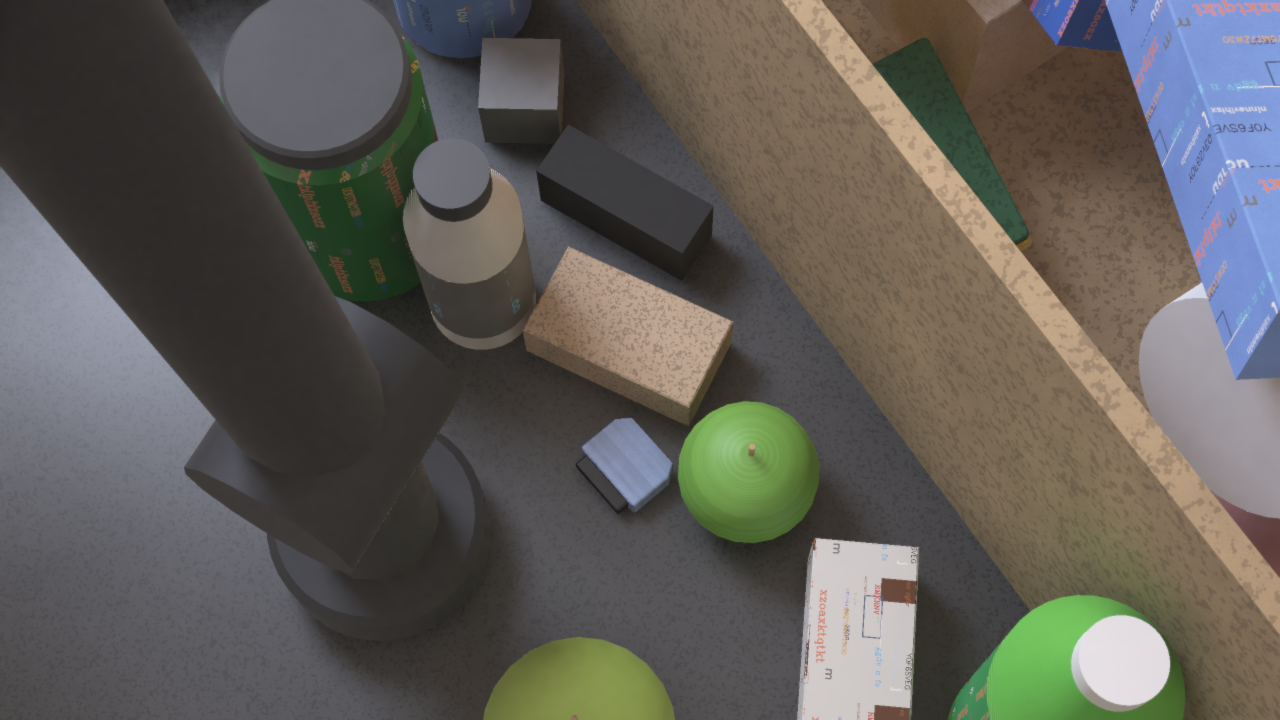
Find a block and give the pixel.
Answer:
[521,90]

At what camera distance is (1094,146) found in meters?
0.902

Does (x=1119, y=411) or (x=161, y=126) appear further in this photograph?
(x=1119, y=411)

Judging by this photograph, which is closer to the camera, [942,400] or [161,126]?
[161,126]

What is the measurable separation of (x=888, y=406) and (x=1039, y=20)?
17.7cm

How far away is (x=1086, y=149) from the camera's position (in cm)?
90.2

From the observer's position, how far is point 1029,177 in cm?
89.8

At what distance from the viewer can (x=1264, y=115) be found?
652mm

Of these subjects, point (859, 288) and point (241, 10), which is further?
point (241, 10)

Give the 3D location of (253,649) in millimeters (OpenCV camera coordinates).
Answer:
(-166, 124, 833)

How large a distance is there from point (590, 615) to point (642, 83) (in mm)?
253

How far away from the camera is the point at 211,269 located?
51.2 cm

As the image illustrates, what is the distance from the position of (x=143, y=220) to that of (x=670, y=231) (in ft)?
1.327

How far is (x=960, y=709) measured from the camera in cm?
78.0

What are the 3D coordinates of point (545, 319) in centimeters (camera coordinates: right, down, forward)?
(-4.1, -1.8, 85.0)

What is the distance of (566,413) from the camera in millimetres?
866

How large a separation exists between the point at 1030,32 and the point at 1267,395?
25.5cm

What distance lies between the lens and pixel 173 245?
19.44 inches
